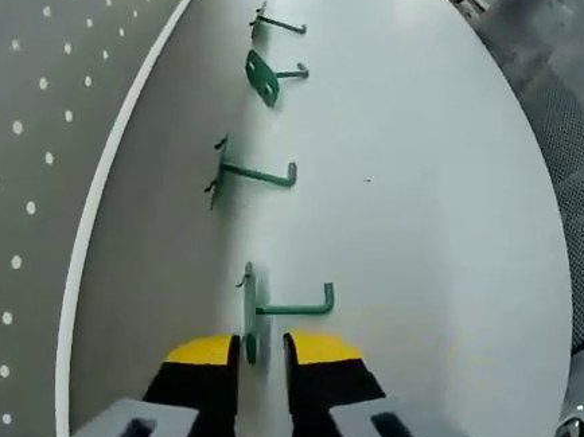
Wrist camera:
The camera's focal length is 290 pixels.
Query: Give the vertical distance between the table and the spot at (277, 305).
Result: 0.0 centimetres.
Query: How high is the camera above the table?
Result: 13.8 centimetres.
